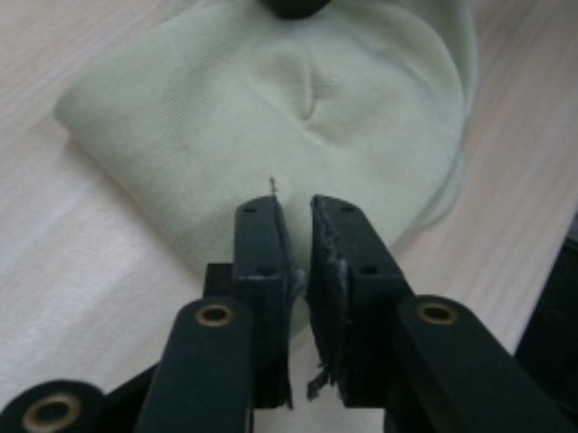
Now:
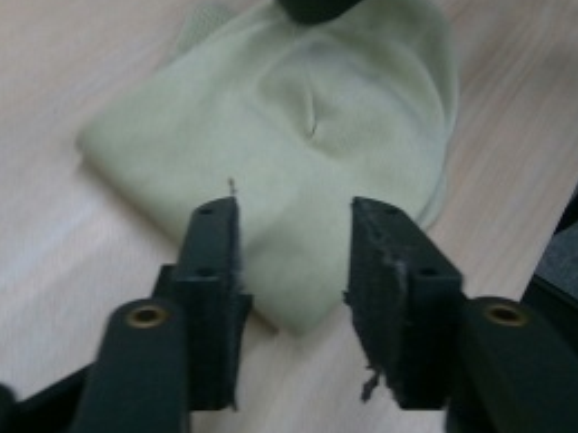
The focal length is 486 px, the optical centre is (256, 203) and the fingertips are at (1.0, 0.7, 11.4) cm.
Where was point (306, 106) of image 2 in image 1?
[304, 84]
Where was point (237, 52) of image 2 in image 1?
[232, 19]
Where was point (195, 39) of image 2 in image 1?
[185, 2]
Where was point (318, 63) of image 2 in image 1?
[318, 36]
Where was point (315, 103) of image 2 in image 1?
[314, 81]
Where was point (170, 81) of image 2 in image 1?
[158, 47]
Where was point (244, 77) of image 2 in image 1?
[237, 48]
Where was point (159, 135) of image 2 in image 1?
[142, 111]
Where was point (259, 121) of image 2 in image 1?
[252, 100]
